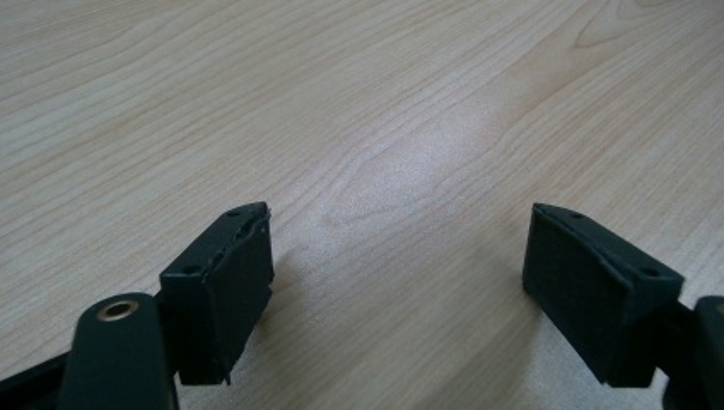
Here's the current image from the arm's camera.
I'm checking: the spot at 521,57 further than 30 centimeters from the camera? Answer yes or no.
no
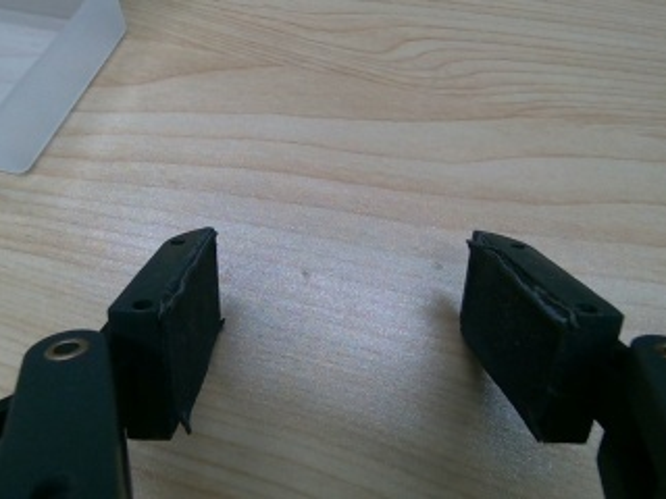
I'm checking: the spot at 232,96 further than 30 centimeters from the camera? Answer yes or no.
no
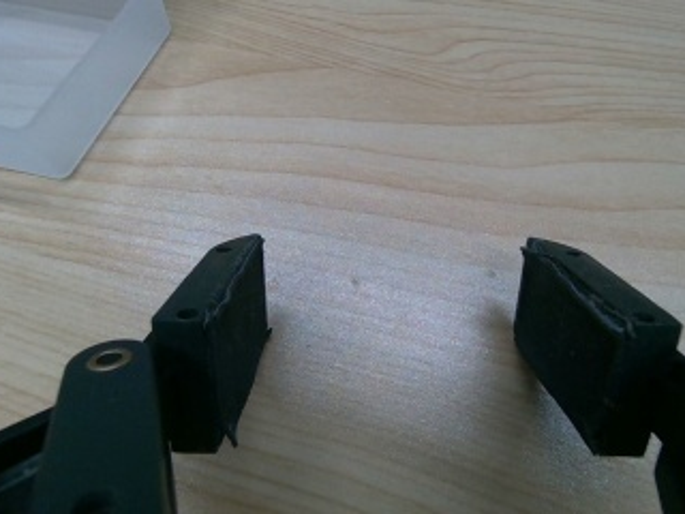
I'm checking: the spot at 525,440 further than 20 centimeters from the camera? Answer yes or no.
no
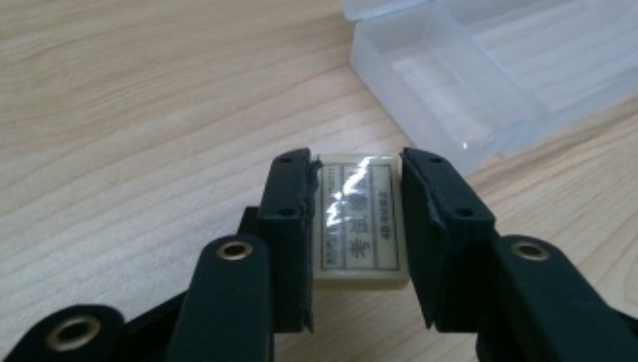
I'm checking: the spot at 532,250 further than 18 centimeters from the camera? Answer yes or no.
no
